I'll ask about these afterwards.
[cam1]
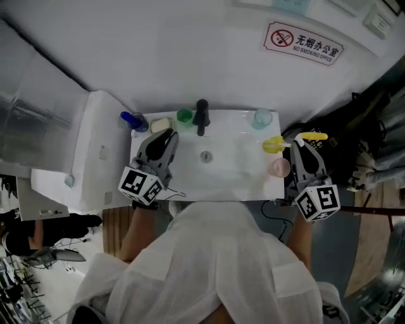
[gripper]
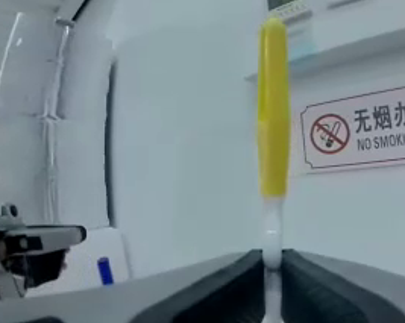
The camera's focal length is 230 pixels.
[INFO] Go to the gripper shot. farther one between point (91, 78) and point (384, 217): point (91, 78)
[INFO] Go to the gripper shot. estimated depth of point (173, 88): 60 centimetres
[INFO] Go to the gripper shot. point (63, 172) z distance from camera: 72 centimetres
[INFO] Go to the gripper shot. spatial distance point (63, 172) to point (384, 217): 84 centimetres
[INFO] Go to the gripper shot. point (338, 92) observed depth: 31 centimetres
